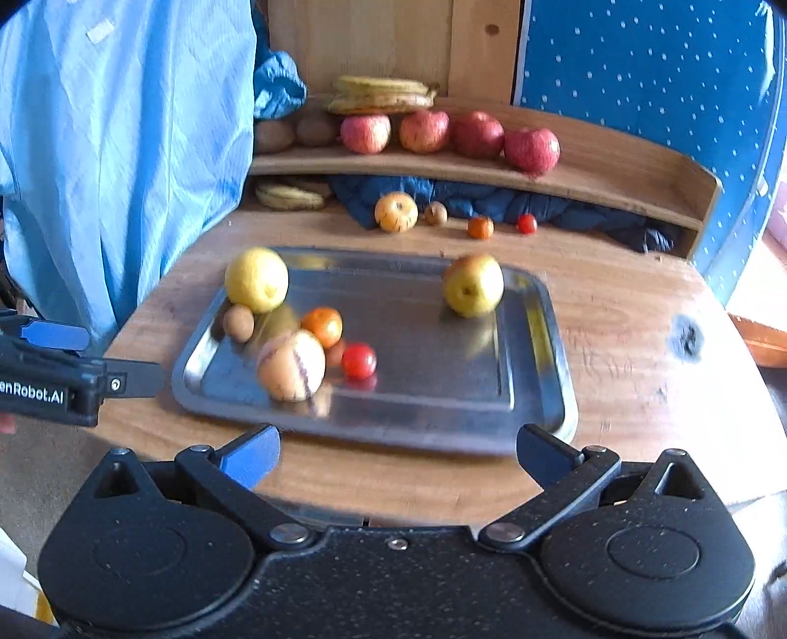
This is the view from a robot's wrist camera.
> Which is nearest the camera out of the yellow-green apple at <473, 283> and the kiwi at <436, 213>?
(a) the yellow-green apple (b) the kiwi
a
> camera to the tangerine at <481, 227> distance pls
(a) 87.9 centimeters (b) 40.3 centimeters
b
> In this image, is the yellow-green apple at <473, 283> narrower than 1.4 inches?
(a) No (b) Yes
a
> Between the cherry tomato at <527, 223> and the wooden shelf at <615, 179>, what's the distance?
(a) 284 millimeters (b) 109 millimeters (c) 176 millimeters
c
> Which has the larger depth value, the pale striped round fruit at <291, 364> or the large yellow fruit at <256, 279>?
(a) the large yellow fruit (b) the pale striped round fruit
a
